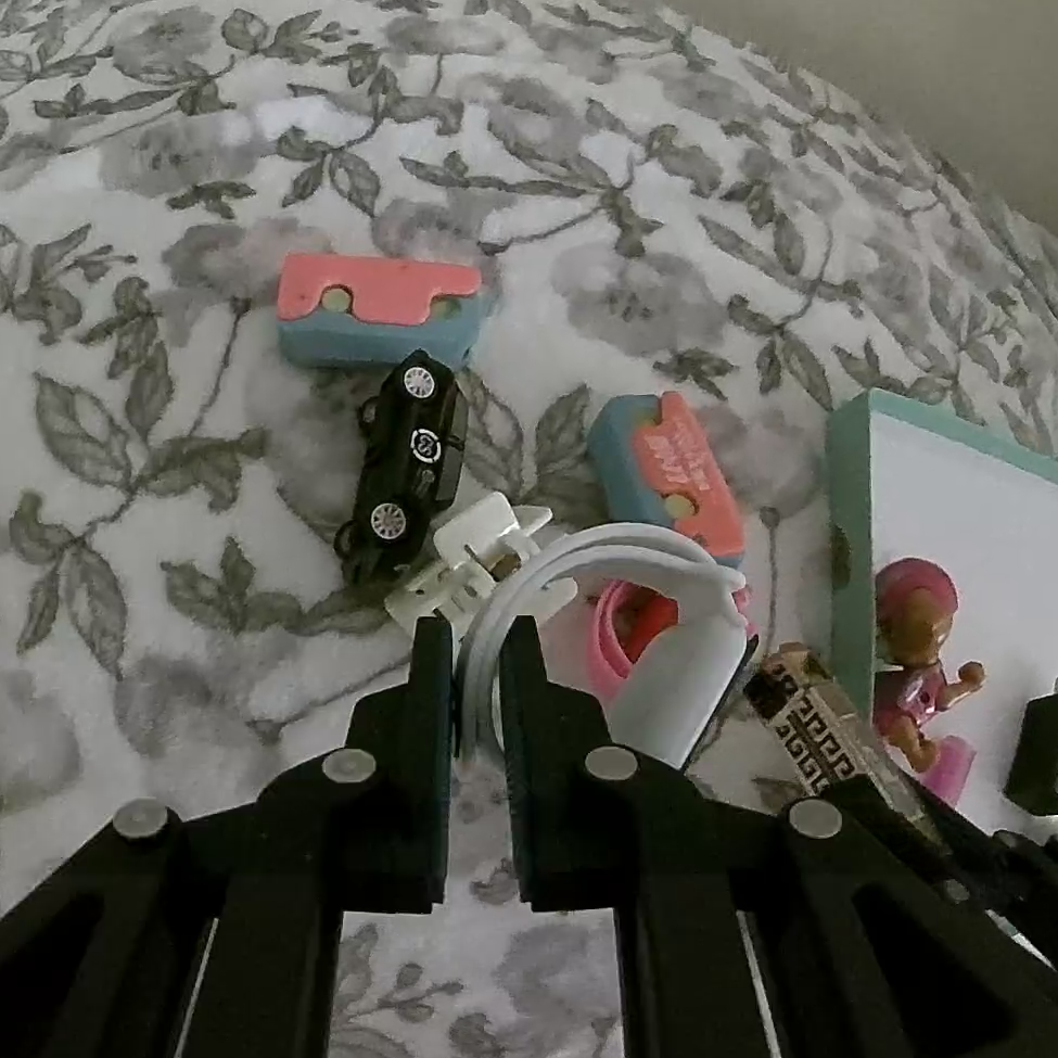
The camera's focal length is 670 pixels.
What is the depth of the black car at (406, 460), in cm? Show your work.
True span ≈ 6.8 cm
Opposite edges: (384, 580), (426, 354)
Span in the image = √((426 - 384)² + (580 - 354)²) = 230 px
Depth = focal length × true span / span in the image = 670 × 6.8 / 230 = 19.8 cm
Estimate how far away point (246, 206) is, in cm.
24.5
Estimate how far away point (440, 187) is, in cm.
26.3
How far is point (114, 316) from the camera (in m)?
0.217
